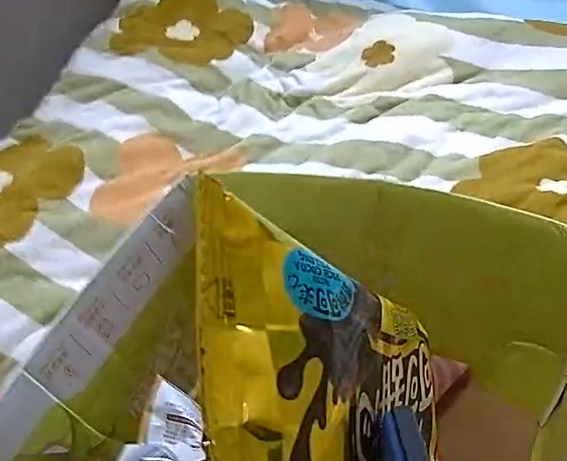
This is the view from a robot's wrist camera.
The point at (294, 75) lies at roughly 108.9 centimeters from the camera.
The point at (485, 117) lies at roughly 87.3 centimeters from the camera.
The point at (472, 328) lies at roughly 30.6 centimeters from the camera.
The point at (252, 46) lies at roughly 117.2 centimeters from the camera.
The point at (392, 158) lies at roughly 84.7 centimeters from the camera.
